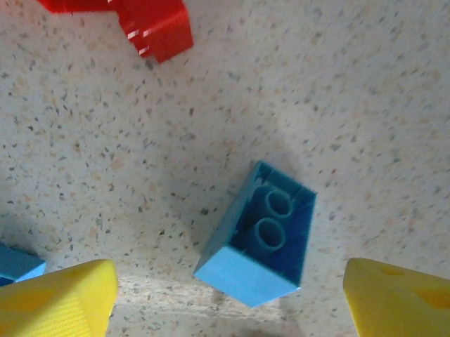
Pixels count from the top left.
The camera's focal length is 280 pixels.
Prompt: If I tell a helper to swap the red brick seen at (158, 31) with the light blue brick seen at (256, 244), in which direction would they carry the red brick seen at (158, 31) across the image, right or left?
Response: right

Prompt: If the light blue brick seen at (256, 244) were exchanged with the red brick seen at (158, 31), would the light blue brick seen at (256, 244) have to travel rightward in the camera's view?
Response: no

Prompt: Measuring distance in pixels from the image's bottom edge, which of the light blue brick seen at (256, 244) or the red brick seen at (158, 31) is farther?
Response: the red brick

